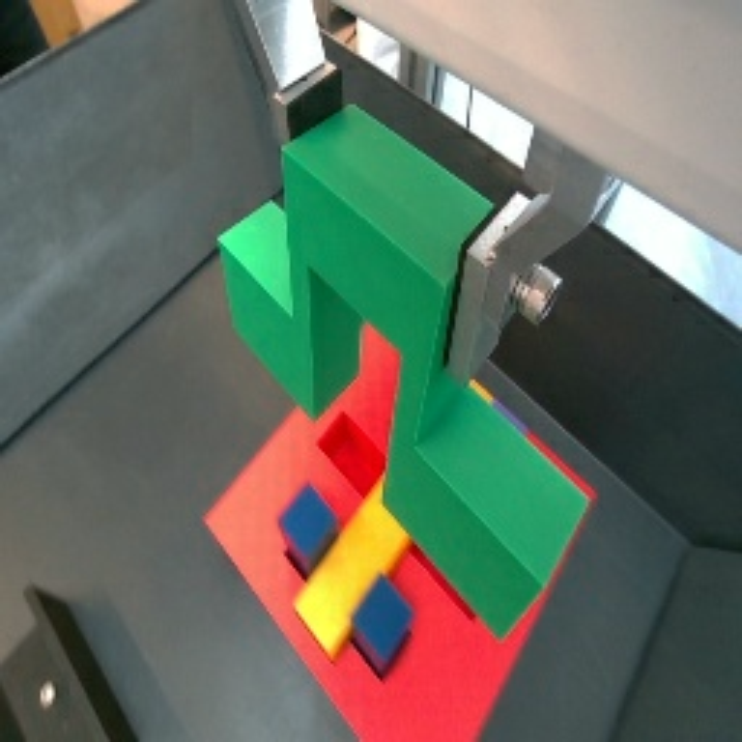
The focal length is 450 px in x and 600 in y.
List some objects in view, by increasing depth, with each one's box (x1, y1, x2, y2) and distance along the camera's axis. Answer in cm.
blue block: [354, 577, 412, 675]; 28.5 cm
blue block: [278, 484, 339, 577]; 30.9 cm
red puzzle board: [206, 330, 548, 742]; 32.1 cm
yellow block: [296, 481, 412, 658]; 33.1 cm
black metal bracket: [0, 585, 136, 742]; 35.6 cm

